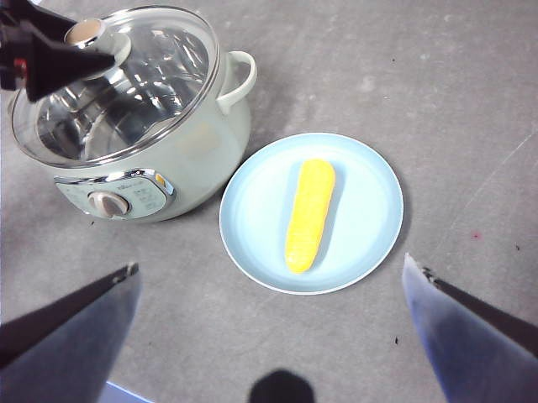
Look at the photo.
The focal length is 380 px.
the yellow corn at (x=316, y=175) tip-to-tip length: 0.127 meters
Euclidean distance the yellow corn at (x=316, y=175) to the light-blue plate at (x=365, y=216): 0.069 meters
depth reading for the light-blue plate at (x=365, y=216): 0.412 meters
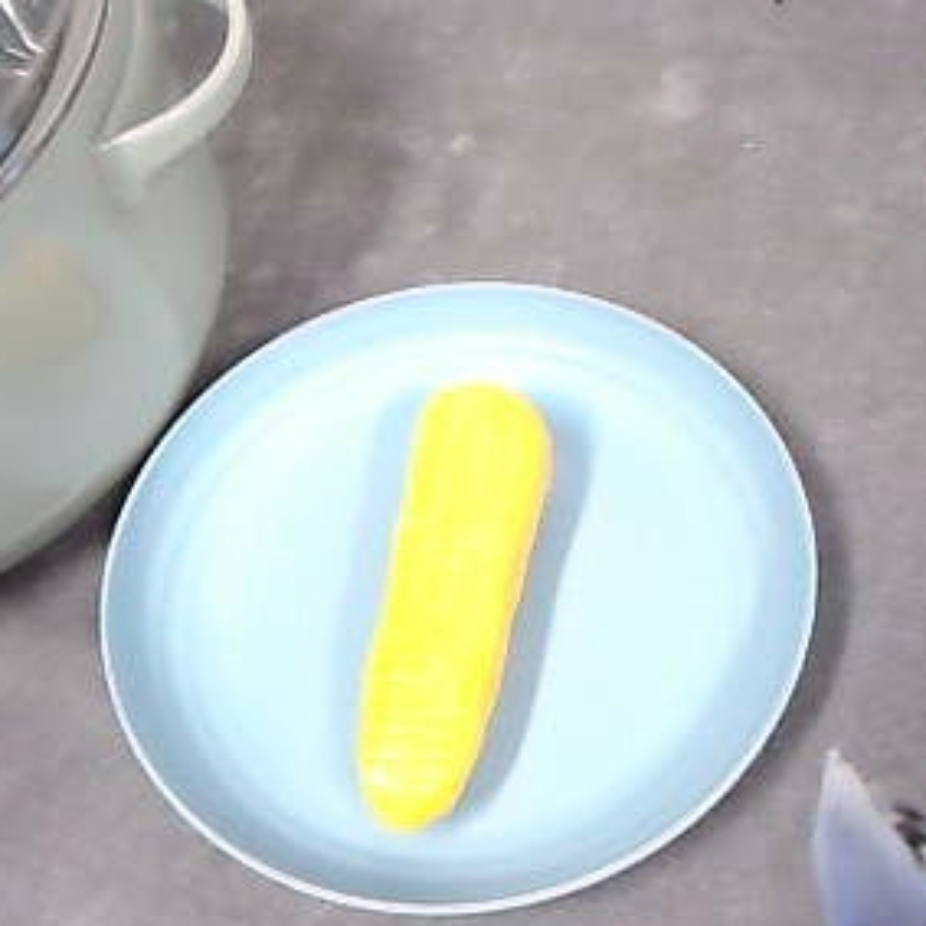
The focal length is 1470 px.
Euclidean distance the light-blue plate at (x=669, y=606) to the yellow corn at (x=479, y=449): 0.069 meters
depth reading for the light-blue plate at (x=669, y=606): 0.412 meters
